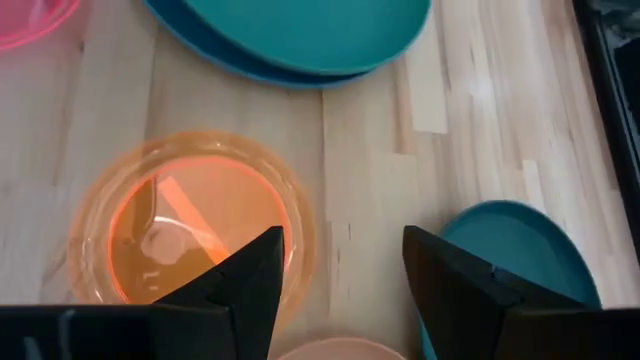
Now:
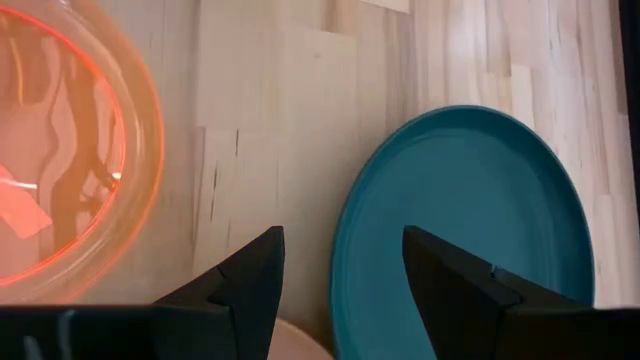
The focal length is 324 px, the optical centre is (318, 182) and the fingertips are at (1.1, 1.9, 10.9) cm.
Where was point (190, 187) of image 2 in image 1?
[325, 262]
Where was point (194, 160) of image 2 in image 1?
[326, 243]
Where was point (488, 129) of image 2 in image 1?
[510, 213]
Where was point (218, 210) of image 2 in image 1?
[341, 277]
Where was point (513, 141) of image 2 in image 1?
[529, 220]
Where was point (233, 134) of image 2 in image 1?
[347, 226]
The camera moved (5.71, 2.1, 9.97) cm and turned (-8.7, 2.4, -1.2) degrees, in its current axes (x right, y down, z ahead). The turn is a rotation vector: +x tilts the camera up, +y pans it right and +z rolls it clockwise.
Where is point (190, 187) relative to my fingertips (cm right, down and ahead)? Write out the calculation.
Same point in image 1: (325, 262)
Lens distortion: small
Without the rotation = (325, 262) rotated by (8.7, -2.4, 1.2) degrees = (310, 211)
Shift in x = 310 − 190 = 120 px
Pixels from centre = 310 − 318 = -8 px
Depth = (focal length × move right − pixels from centre × move ahead) ÷ shift = (324 × 5.71 − (-8) × 9.97) ÷ 120 = (1850.04 − (-79.76)) ÷ 120 = 1929.8 ÷ 120 = 16.1 cm
Right of the camera = (x − centre x) × depth ÷ focal length = (190 − 318) × 16.1 ÷ 324 = -6.4 cm
Down from the camera = (y − centre y) × depth ÷ focal length = (187 − 182) × 16.1 ÷ 324 = 0.2 cm
From the fingertips = (right, down, depth) − fingertips = (-6.4, 0.2, 16.1) − (1.1, 1.9, 10.9) = (-7.5, -1.7, 5.2) cm
Would closing now pinch that exact spot? no
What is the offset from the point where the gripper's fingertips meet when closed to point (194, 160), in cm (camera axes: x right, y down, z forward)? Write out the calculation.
Same point in image 1: (326, 243)
Lens distortion: small
Without the rotation = (326, 243) rotated by (8.7, -2.4, 1.2) degrees = (312, 193)
Shift in x = 312 − 194 = 118 px
Pixels from centre = 312 − 318 = -6 px
Depth = (focal length × move right − pixels from centre × move ahead) ÷ shift = (324 × 5.71 − (-6) × 9.97) ÷ 118 = (1850.04 − (-59.82)) ÷ 118 = 1909.86 ÷ 118 = 16.2 cm
Right of the camera = (x − centre x) × depth ÷ focal length = (194 − 318) × 16.2 ÷ 324 = -6.2 cm
Down from the camera = (y − centre y) × depth ÷ focal length = (160 − 182) × 16.2 ÷ 324 = -1.1 cm
From the fingertips = (right, down, depth) − fingertips = (-6.2, -1.1, 16.2) − (1.1, 1.9, 10.9) = (-7.3, -3.0, 5.3) cm
Would closing now pinch that exact spot? no
